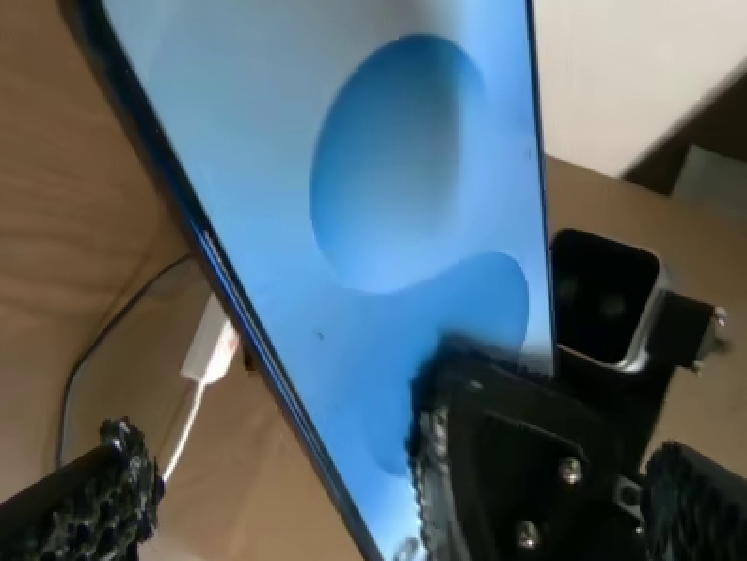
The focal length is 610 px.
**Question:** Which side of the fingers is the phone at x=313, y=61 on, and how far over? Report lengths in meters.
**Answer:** left by 0.013m

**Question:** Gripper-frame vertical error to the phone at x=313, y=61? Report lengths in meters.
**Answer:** up by 0.058m

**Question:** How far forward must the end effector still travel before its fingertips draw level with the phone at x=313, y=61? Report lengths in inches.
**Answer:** 1.1in

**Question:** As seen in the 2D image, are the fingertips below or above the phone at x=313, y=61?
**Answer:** below

